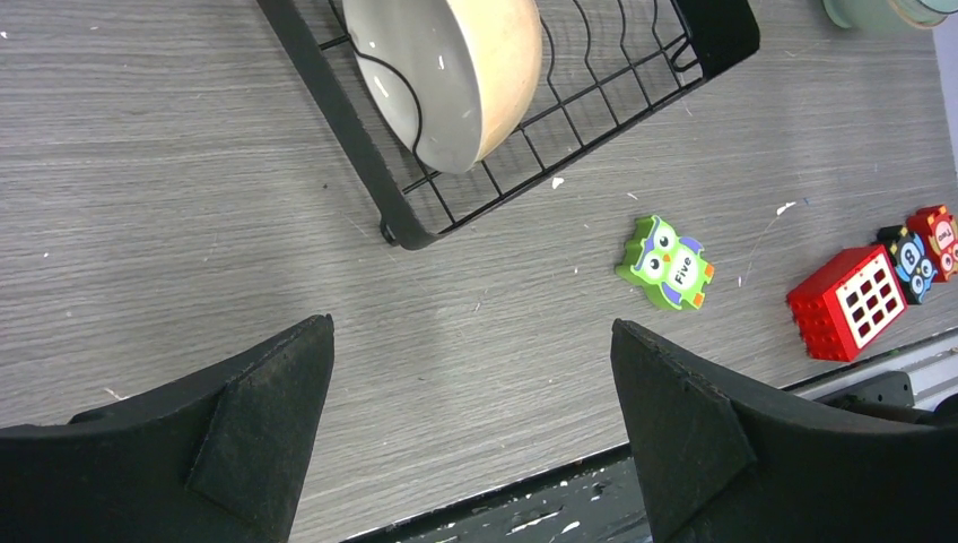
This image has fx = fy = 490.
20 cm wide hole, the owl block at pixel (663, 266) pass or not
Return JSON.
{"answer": true}
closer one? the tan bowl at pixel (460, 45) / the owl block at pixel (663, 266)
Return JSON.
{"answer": "tan bowl"}
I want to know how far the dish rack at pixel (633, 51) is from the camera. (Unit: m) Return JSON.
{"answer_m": 0.361}
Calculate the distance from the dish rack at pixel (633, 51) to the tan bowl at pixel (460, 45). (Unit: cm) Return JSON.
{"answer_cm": 22.1}
